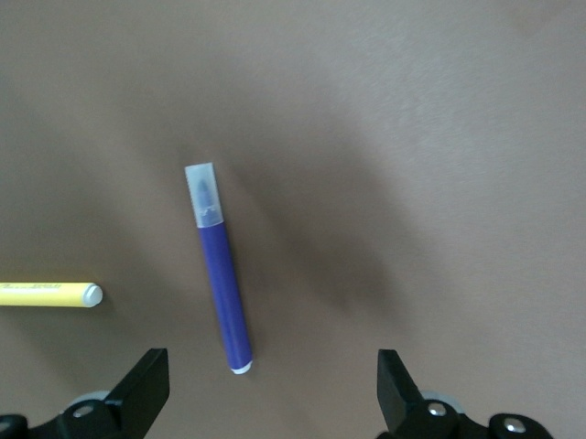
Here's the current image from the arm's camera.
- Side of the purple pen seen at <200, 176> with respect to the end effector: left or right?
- The purple pen seen at <200, 176>? left.
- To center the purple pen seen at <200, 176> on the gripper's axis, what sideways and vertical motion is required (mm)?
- Move the gripper 43 mm to the left and 86 mm up.
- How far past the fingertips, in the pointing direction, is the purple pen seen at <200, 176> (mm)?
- Still 42 mm.
